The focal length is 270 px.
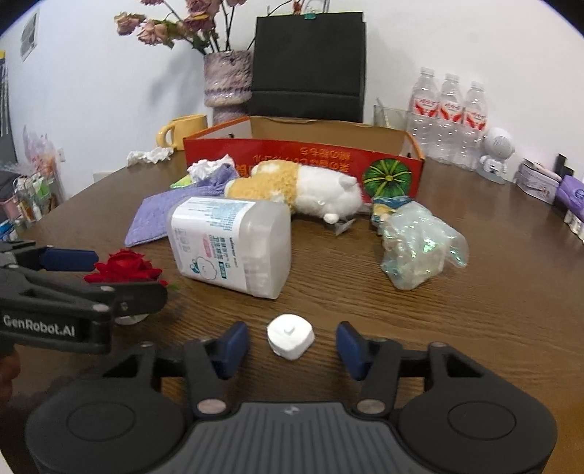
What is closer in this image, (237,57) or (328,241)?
(328,241)

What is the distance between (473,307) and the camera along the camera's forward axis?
19.1 cm

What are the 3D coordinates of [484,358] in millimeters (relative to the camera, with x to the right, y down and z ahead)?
(139, 70, 152)

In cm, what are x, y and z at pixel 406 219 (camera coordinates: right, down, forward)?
(8.5, -3.2, 19.0)

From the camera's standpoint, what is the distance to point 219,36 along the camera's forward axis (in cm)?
52.5

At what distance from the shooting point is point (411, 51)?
0.450 m

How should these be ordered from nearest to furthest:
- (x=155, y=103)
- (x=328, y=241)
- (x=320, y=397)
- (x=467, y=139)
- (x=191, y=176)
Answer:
1. (x=320, y=397)
2. (x=328, y=241)
3. (x=191, y=176)
4. (x=467, y=139)
5. (x=155, y=103)

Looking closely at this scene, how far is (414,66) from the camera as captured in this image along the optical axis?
0.472 metres

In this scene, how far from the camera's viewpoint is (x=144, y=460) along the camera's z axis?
0.113 ft

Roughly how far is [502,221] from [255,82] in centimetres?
57.9

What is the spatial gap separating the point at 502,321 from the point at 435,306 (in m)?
0.068

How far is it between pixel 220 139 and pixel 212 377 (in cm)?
33.4

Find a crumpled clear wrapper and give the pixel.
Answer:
(416, 248)

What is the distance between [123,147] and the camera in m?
0.907

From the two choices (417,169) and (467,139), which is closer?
(417,169)

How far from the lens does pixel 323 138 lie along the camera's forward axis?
500 mm

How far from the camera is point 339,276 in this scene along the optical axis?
223mm

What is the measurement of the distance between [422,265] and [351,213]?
102 mm
